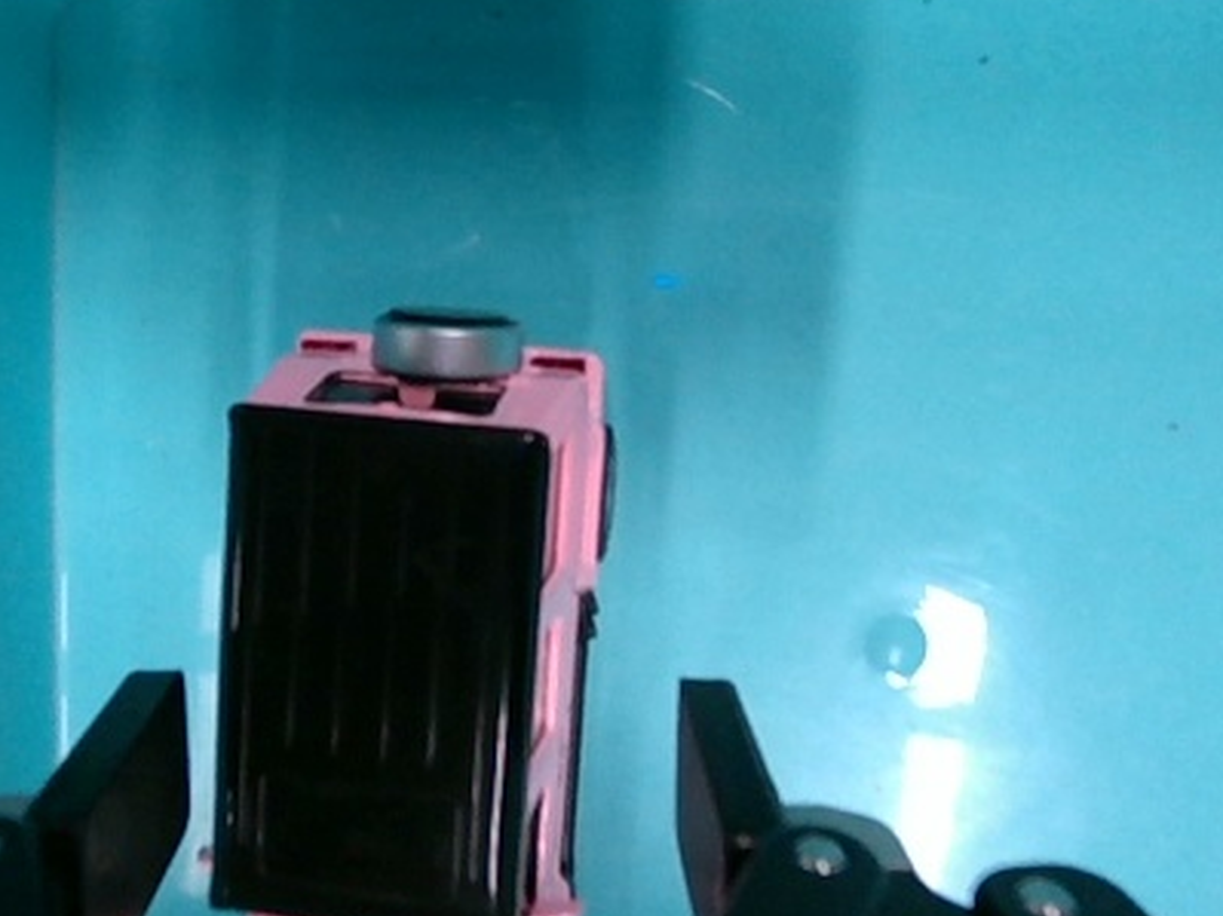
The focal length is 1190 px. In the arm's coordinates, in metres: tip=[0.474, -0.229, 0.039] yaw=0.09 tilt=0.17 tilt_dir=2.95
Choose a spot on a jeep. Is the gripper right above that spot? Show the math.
Jeep: at (412, 712)
Where the gripper would land: (438, 733)
Gap right in the image ≈ 0.001 m
Gap up in the image ≈ 0.010 m
Image right, in the arm's axes = (cos(yaw), sin(yaw)) = (cos(0.09), sin(0.09)) = (0.996, 0.090)
Image up, in the arm's axes = (-sin(yaw), cos(yaw)) = (-0.090, 0.996)
Move = gap right × image right + gap up × image up = 0.001 × (0.996, 0.090) + 0.010 × (-0.090, 0.996) = (0.000, 0.010) m
Goal = tip + move = (0.474, -0.229) + (0.000, 0.010) = (0.474, -0.219) m
Length of the move = √(0.000² + 0.010²) = 0.010 m
Lined up (within 0.02 m)? 0.010 < 0.02, so yes
